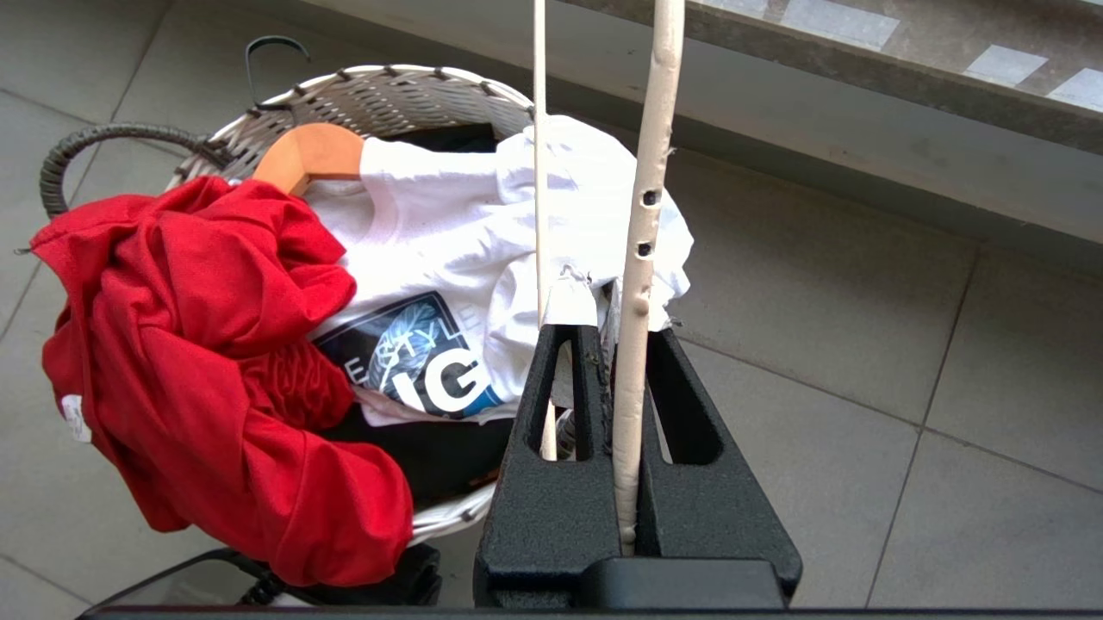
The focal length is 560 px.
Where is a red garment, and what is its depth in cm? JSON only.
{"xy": [201, 276], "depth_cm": 33.1}
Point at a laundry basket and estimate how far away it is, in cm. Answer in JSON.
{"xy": [389, 100], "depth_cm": 43.8}
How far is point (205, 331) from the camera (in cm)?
33.1
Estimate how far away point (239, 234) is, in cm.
34.5
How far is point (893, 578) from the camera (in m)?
0.624
